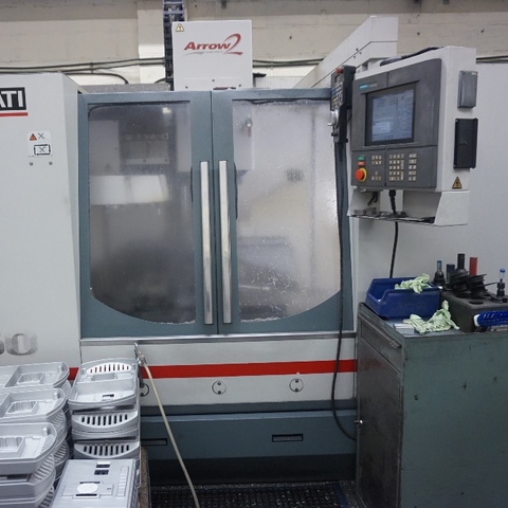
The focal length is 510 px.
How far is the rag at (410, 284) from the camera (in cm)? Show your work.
Opposite edges: (395, 289), (429, 276)
Actual size ≈ 15.7 cm
Size in the image = sqrt((429 - 395)^2 + (289 - 276)^2) = 36 px
Depth = focal length * actual size / size in the image = 510 * 15.7 / 36 = 222.4 cm
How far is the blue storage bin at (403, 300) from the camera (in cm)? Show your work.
Opposite edges: (365, 300), (441, 298)
Actual size ≈ 33.2 cm
Size in the image = sqrt((441 - 365)^2 + (300 - 298)^2) = 76 px
Depth = focal length * actual size / size in the image = 510 * 33.2 / 76 = 222.8 cm
